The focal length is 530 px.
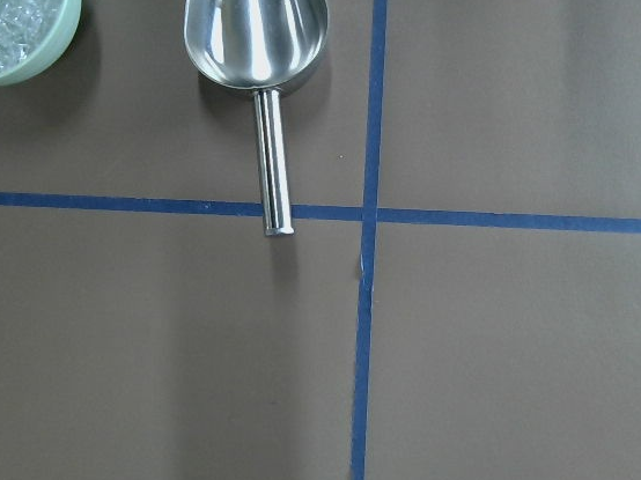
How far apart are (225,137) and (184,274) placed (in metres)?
0.10

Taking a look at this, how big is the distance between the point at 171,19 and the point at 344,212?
19.2 centimetres

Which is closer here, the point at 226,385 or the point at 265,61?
the point at 265,61

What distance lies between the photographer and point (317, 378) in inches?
15.21

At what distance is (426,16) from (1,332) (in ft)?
1.28

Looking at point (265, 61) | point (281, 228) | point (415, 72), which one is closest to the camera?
point (281, 228)

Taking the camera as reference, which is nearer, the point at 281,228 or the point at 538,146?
the point at 281,228

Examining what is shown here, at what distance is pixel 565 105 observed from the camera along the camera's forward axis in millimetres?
376

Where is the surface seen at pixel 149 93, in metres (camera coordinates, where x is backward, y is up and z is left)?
(-0.393, 0.109, 0.126)

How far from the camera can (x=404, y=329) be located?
383 mm

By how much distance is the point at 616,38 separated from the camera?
0.37 meters

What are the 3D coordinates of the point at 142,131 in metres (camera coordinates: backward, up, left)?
(-0.393, 0.080, 0.131)

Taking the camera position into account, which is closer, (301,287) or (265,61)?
(265,61)

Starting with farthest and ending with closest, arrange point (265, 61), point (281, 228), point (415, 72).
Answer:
point (415, 72), point (265, 61), point (281, 228)

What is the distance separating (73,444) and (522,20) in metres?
0.45

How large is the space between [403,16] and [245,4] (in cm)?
11.3

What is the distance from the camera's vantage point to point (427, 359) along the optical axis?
382mm

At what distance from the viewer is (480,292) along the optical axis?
380 mm

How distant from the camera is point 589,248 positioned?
0.38 m

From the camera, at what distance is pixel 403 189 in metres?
0.38

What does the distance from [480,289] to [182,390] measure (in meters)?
0.23

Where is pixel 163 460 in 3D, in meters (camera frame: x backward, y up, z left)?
(-0.393, -0.160, 0.114)

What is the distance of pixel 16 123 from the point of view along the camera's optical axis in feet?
1.31
